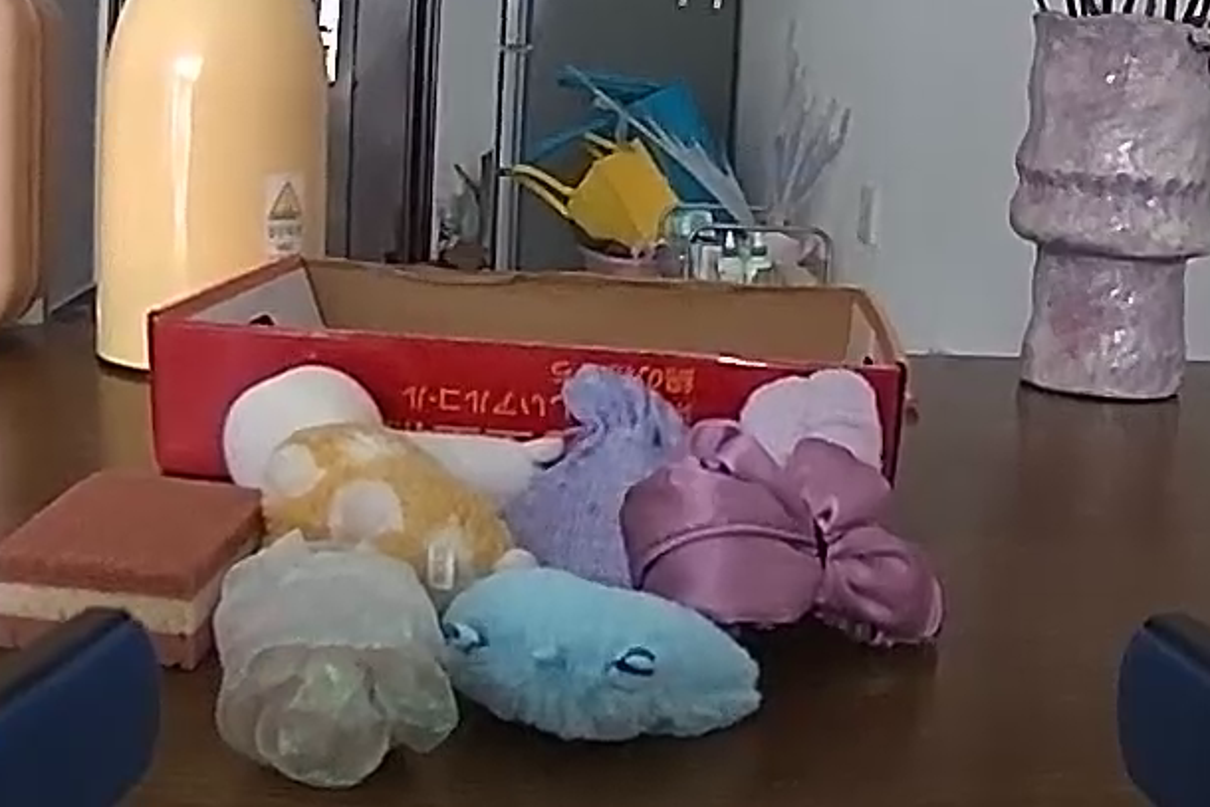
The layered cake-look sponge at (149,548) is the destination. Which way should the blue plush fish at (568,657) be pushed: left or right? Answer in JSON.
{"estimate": "left"}
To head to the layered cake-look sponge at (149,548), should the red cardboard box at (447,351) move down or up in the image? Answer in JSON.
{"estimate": "down"}
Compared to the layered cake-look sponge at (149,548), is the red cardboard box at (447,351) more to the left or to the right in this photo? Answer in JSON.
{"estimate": "right"}
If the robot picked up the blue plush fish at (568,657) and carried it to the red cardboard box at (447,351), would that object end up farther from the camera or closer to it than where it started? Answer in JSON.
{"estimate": "farther"}
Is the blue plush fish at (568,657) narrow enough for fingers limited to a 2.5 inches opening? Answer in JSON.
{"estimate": true}
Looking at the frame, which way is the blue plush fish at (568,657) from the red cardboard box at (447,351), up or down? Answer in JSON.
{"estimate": "down"}
